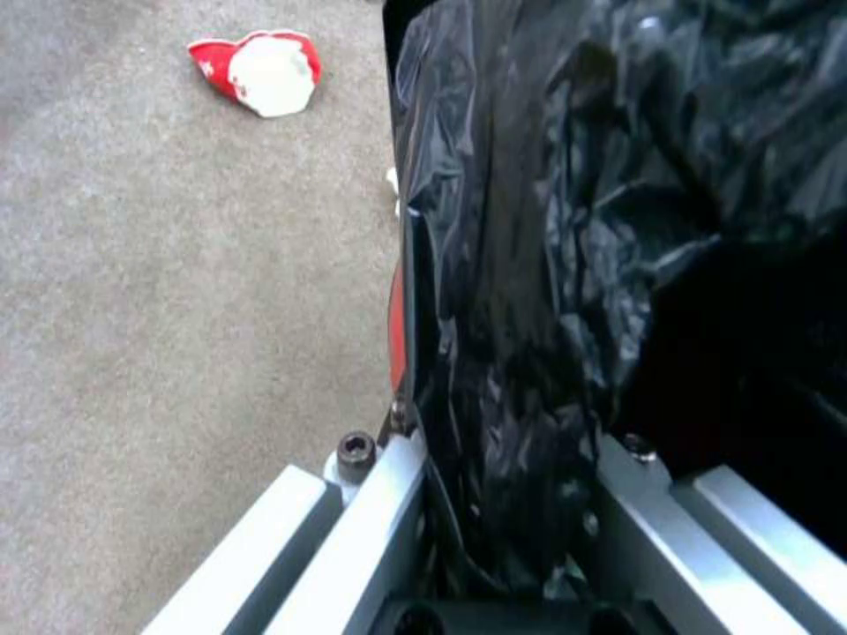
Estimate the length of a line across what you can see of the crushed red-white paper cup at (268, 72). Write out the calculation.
Actual size ~ 14.1 cm
Opposite edges: (210, 82), (320, 65)
Size in the image = sqrt((320 - 210)**2 + (82 - 65)**2) = 111 px
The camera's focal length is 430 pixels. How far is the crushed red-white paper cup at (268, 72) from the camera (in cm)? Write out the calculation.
Distance from the camera = focal length * actual size / size in the image = 430 * 14.1 / 111 = 54.6 cm
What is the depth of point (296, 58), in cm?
56.1
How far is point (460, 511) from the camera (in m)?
0.08
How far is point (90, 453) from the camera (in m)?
0.36
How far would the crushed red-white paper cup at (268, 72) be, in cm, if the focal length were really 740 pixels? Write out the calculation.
Distance from the camera = focal length * actual size / size in the image = 740 * 14.1 / 111 = 94.0 cm
